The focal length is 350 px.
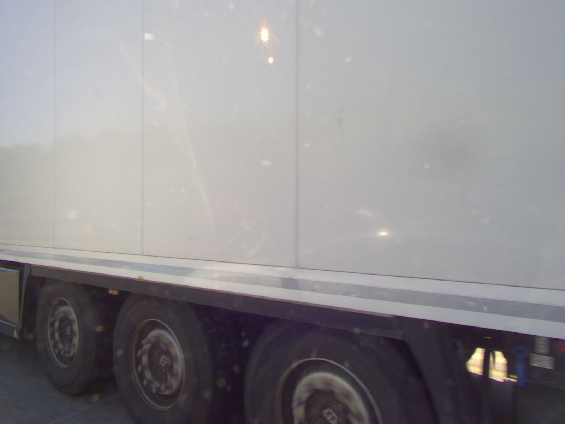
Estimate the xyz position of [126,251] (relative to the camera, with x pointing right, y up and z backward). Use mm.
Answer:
(-1067, -263, -2416)

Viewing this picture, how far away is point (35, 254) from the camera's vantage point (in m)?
3.20

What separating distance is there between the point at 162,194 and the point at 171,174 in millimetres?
154

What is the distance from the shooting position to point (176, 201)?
216cm

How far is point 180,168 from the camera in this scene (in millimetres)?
2140

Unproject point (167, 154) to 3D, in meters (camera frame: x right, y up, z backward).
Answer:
(-0.72, 0.34, -2.21)

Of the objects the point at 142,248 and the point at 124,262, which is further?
the point at 124,262

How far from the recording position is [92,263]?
2.53 meters

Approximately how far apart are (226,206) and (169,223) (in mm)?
496

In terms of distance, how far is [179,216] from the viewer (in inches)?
83.6

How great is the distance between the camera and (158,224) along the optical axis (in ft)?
7.31

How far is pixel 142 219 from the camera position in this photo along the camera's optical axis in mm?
2324

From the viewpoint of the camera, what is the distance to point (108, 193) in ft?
8.33

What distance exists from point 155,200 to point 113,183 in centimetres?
47

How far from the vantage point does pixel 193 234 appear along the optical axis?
206 cm

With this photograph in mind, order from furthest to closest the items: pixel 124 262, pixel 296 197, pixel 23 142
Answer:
pixel 23 142
pixel 124 262
pixel 296 197

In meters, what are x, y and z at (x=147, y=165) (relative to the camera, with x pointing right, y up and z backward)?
(-0.88, 0.29, -2.32)

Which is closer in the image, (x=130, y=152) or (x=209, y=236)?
(x=209, y=236)

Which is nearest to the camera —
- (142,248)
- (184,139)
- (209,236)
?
(209,236)

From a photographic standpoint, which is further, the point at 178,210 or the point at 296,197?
the point at 178,210

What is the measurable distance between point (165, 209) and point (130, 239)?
1.24ft

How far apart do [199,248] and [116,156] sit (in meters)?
1.02

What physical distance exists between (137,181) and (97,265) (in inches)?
25.8
